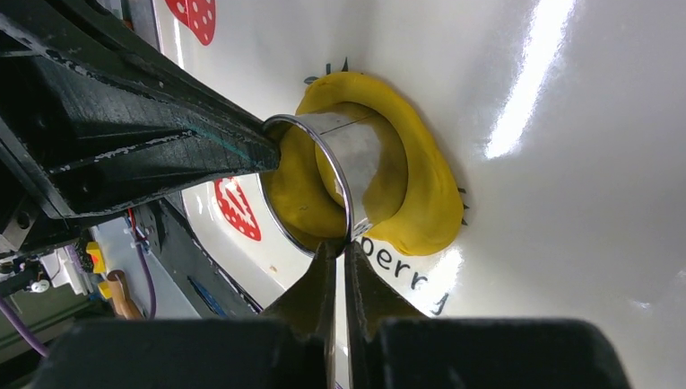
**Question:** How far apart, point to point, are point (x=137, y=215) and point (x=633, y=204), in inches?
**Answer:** 19.8 inches

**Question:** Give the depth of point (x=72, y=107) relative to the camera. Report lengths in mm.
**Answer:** 135 millimeters

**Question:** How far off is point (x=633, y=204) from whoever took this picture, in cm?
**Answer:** 10.5 centimeters

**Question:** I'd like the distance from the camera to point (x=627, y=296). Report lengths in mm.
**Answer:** 113 millimeters

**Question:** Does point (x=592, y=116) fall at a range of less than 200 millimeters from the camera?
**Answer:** yes

